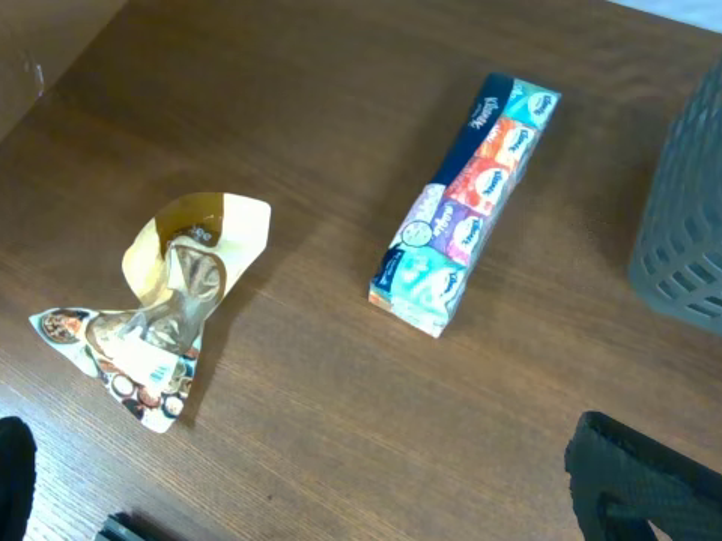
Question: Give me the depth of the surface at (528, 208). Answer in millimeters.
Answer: 501mm

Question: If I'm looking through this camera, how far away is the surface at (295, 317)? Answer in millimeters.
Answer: 452mm

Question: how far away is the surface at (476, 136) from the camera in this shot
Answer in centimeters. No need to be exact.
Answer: 46cm

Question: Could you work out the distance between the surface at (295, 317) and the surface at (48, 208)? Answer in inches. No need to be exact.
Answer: 12in

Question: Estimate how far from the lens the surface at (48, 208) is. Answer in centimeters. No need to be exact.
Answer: 49cm

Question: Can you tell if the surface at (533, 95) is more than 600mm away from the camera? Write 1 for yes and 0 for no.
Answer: 0

